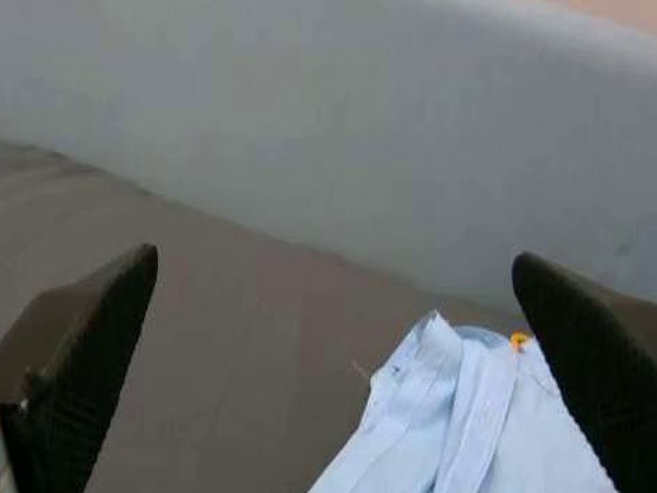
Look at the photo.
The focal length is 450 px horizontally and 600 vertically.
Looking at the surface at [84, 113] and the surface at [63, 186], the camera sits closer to the surface at [63, 186].
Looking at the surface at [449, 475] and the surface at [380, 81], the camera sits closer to the surface at [449, 475].
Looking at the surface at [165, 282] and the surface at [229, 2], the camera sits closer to the surface at [165, 282].
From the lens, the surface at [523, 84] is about 718 mm away.
